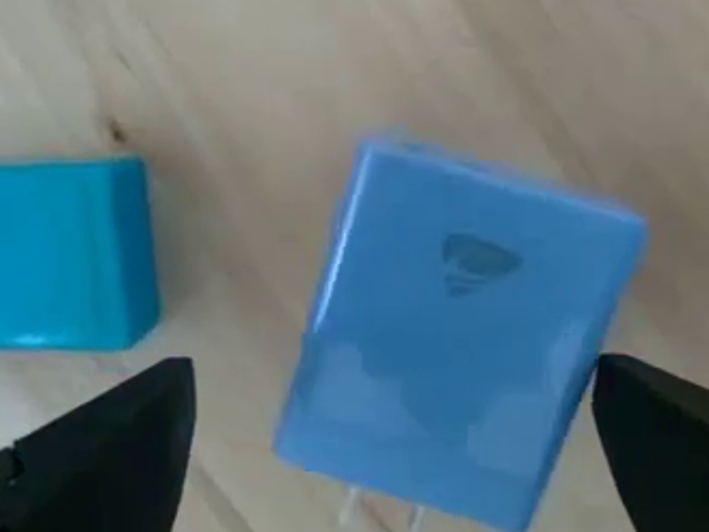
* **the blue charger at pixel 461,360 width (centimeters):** 4
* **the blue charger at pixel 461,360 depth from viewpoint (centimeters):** 10
